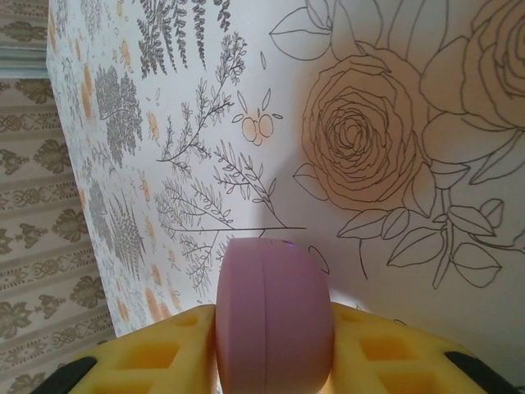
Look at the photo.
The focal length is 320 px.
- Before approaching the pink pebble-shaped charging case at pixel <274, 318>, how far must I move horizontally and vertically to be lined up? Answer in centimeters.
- Jog 0.1cm to the right and 1.7cm up.
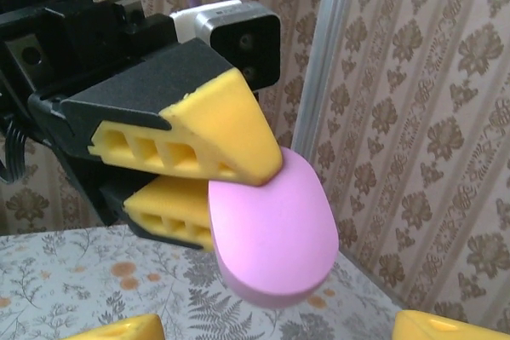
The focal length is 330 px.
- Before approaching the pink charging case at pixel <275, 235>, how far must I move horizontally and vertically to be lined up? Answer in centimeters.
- Jog 0.1cm to the left and 1.9cm up.
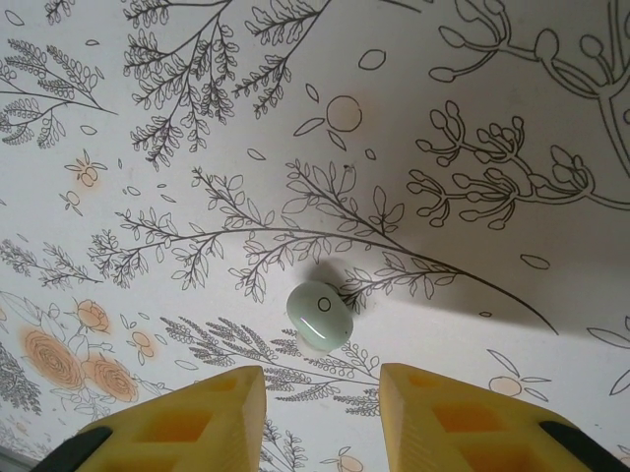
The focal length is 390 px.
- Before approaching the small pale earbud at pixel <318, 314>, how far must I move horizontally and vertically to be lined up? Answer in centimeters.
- Jog 0.1cm to the left and 0.6cm up.
